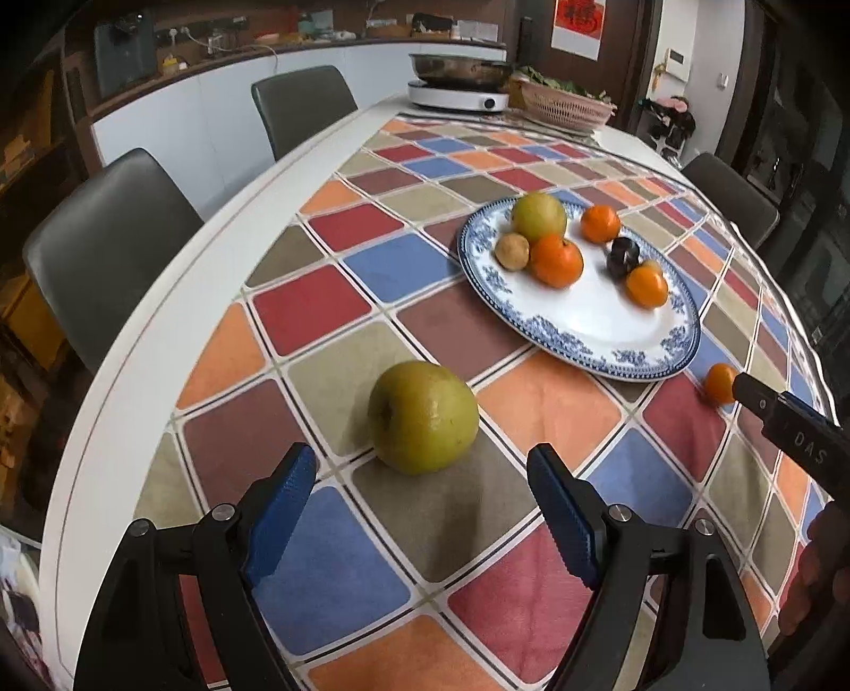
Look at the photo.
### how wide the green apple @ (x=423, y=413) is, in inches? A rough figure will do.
Roughly 2 in.

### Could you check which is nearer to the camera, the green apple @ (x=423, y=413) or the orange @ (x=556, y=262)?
The green apple.

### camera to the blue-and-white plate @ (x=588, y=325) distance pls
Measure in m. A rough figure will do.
Roughly 0.20 m.

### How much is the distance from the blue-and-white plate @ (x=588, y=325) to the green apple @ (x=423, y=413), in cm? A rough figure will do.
Roughly 15 cm.

